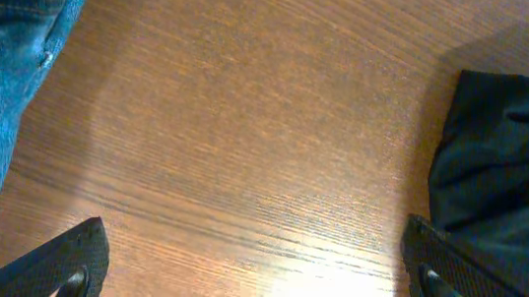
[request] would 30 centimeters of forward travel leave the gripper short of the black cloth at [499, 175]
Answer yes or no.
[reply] No.
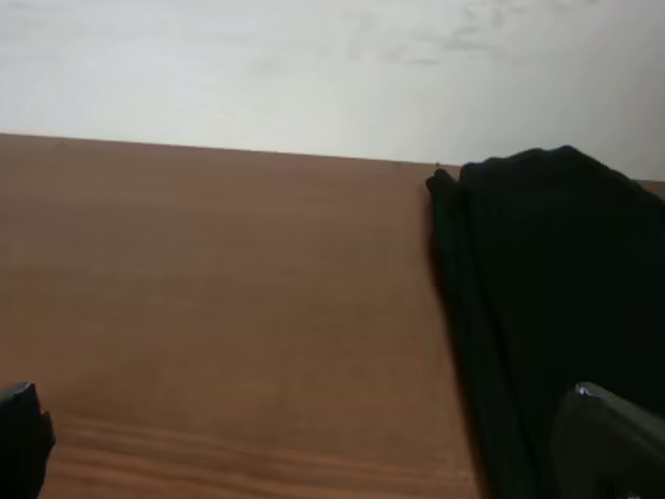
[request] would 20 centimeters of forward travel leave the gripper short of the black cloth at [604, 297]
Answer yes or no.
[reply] Yes.
